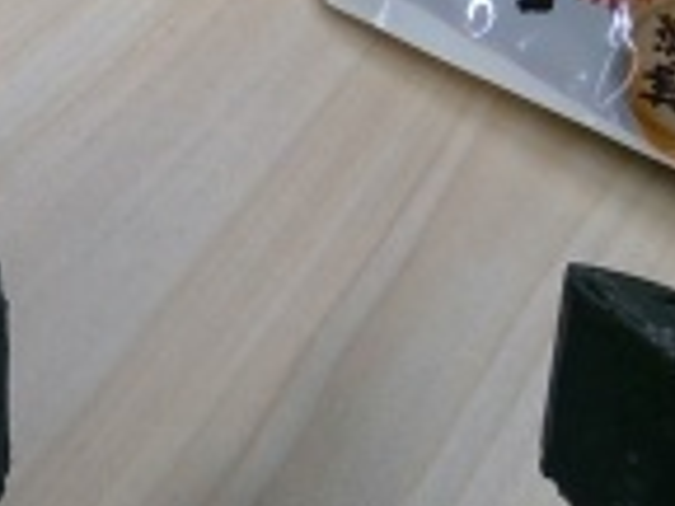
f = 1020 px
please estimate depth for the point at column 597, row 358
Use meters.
0.085 m
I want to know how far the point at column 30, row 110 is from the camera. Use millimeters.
163 mm
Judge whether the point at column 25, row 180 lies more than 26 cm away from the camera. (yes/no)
No
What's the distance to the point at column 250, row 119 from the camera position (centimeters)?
17.2 cm
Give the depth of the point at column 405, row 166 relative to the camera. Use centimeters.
17.5 cm
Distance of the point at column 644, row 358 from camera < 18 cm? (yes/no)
Yes
